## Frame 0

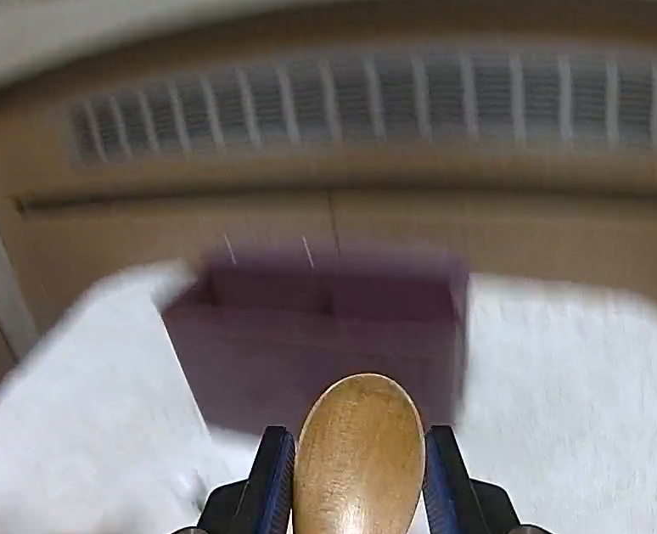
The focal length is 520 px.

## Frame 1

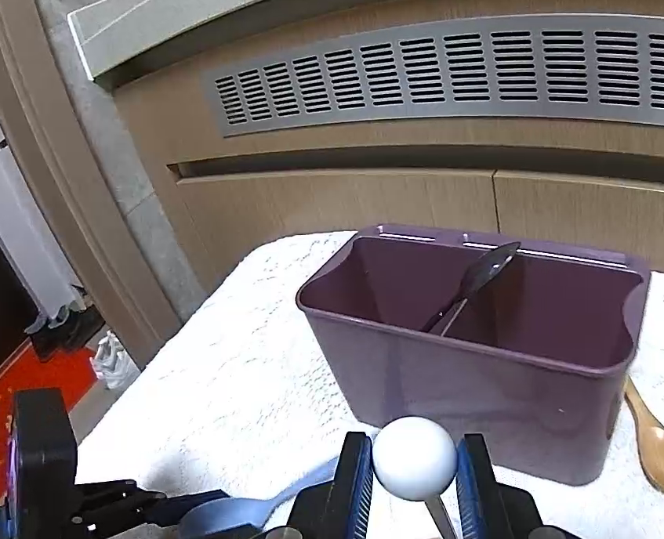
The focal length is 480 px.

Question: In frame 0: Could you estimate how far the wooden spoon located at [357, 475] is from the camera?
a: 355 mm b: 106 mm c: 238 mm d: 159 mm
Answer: b: 106 mm

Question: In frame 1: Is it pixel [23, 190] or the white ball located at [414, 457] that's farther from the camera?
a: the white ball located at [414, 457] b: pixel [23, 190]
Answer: b: pixel [23, 190]

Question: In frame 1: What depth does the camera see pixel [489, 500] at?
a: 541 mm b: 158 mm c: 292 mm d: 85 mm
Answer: d: 85 mm

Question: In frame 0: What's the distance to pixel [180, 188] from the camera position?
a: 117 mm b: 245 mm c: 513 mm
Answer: c: 513 mm

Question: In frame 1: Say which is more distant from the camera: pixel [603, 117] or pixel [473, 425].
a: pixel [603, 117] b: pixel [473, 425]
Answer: a: pixel [603, 117]

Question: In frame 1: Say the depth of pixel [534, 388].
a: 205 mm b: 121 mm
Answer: a: 205 mm

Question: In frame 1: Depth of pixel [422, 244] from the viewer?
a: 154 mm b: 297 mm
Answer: b: 297 mm

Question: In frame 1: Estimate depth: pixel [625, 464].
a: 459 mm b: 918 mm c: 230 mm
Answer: c: 230 mm

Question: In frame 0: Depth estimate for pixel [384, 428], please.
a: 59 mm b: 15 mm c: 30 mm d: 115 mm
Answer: d: 115 mm

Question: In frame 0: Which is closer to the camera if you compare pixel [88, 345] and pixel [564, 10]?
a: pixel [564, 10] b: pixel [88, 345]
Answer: a: pixel [564, 10]

